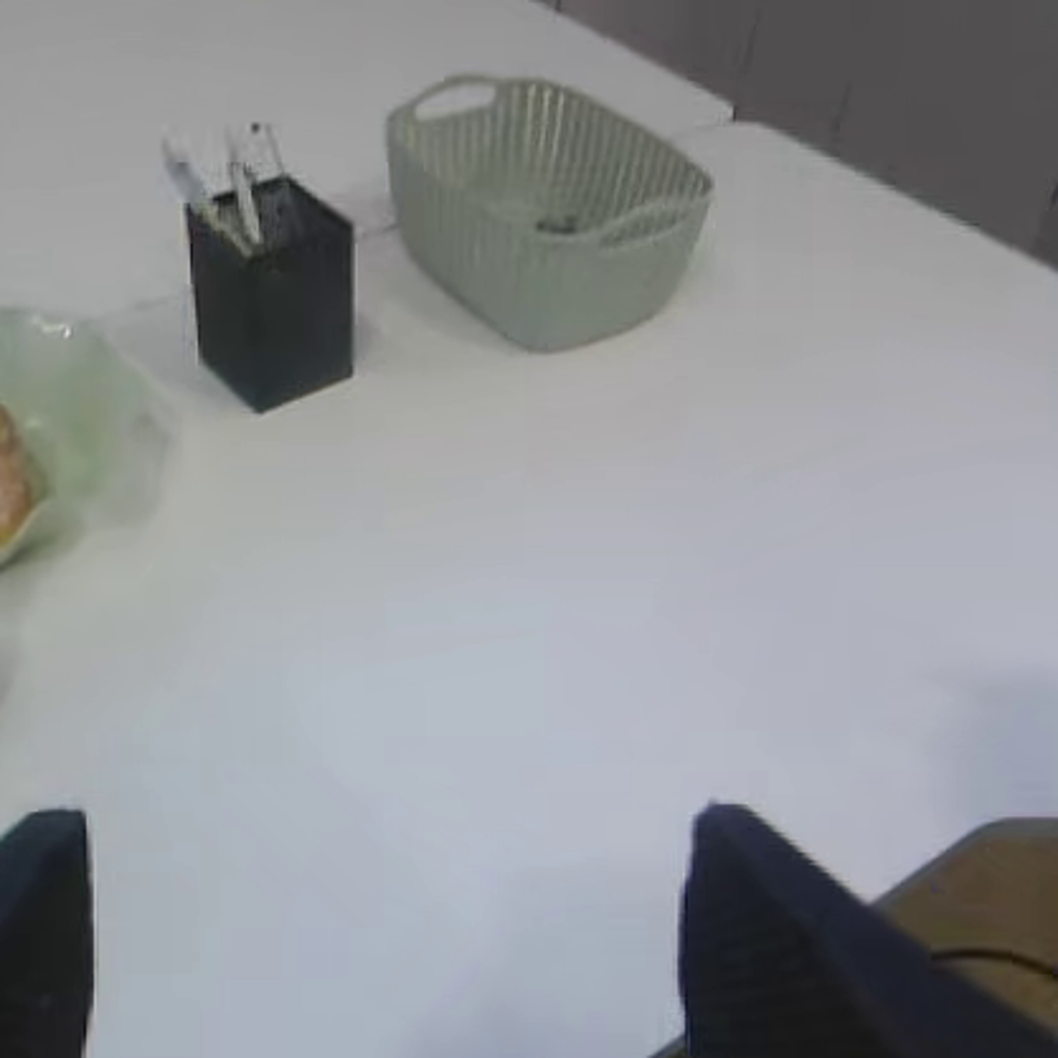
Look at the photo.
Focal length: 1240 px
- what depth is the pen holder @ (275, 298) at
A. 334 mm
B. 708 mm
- B.
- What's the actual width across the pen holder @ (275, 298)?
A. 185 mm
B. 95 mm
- B.
